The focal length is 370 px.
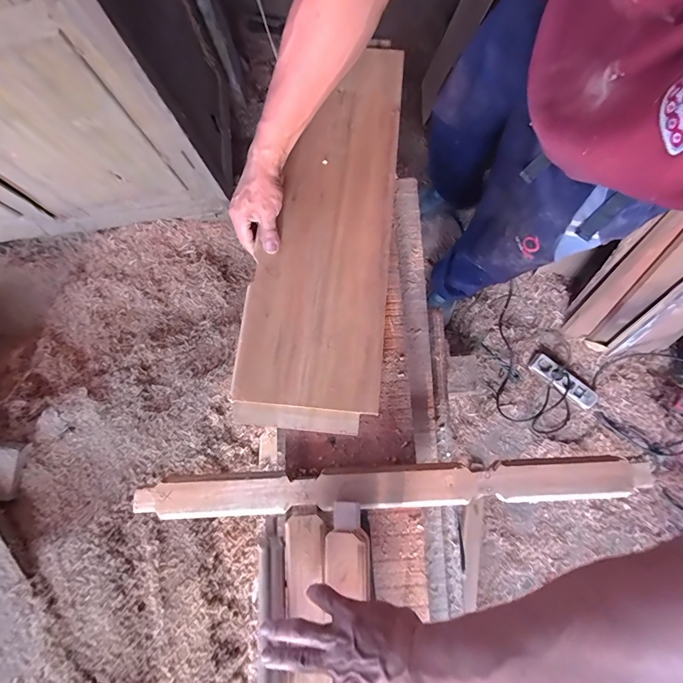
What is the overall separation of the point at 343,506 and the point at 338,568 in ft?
0.218

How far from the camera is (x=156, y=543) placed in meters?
0.825

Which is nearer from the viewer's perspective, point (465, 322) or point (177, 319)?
point (177, 319)

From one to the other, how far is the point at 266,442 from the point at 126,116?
823mm

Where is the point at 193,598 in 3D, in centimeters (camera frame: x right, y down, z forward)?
(-34.6, 60.0, 85.4)

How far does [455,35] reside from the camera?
45.26 inches

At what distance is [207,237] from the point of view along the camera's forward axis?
118.7 centimetres

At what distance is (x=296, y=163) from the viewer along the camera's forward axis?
1.886 ft

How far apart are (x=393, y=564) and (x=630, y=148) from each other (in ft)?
1.636

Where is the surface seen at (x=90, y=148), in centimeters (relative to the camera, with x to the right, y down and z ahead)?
(-57.3, -44.2, 83.6)

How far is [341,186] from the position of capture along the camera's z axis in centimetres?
56.7

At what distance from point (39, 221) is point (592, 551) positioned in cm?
202.0

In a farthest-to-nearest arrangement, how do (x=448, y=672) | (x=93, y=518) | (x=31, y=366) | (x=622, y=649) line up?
(x=31, y=366), (x=93, y=518), (x=448, y=672), (x=622, y=649)

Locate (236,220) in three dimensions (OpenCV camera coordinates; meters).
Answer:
(-0.151, -0.174, 0.525)

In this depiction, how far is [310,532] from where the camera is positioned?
45.4 cm

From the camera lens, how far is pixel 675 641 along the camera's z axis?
0.578 ft

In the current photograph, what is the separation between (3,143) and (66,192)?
18.7cm

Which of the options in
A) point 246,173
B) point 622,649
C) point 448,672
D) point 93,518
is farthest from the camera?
point 93,518

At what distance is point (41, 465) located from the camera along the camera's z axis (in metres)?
0.932

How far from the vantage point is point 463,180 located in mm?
1195

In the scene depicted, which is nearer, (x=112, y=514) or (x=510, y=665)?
(x=510, y=665)

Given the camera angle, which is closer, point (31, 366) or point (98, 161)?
point (98, 161)

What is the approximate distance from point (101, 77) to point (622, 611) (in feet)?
3.316
